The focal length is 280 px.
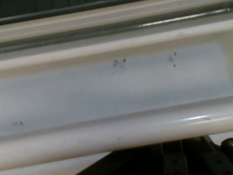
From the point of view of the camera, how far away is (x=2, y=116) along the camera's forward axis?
1.192 ft

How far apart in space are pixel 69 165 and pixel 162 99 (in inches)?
5.22

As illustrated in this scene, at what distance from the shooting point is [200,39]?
1.264ft

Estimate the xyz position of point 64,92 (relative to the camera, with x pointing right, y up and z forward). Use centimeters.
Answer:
(-6.9, -0.7, 36.9)

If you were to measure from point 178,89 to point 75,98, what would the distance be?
0.132 metres

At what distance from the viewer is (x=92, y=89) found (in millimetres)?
366

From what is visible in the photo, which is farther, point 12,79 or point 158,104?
point 12,79

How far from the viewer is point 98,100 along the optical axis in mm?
354

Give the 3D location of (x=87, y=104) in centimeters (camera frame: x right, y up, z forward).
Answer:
(-3.6, -2.2, 35.4)

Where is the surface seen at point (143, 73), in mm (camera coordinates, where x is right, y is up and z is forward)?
(35, 18, 367)

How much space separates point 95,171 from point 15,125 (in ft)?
0.871

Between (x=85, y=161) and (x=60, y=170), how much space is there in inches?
1.17

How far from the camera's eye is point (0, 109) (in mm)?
370

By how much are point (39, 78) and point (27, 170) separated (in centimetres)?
12.8

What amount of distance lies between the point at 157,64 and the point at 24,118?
18.5 cm

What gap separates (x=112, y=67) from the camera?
0.381 m

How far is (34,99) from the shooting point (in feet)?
1.217

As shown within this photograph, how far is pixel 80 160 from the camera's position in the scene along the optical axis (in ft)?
1.024

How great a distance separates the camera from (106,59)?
390mm
